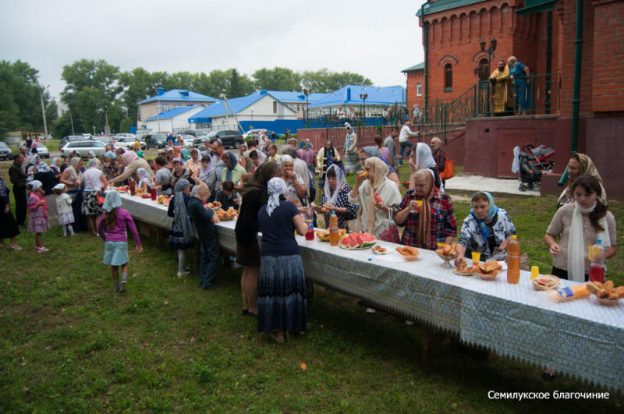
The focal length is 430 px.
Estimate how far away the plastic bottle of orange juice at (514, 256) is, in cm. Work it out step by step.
Opposite edges: (513, 234), (513, 284)
Actual size ≈ 39.6 cm
Size in the image = 284 - 234 = 50 px
Distance from the camera = focal length * actual size / size in the image = 430 * 39.6 / 50 = 340.6 cm
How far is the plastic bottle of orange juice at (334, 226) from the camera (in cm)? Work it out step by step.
Opposite edges: (333, 210), (334, 246)
Actual size ≈ 40.7 cm
Size in the image = sqrt((334 - 333)^2 + (246 - 210)^2) = 36 px
Distance from the camera = focal length * actual size / size in the image = 430 * 40.7 / 36 = 486.1 cm
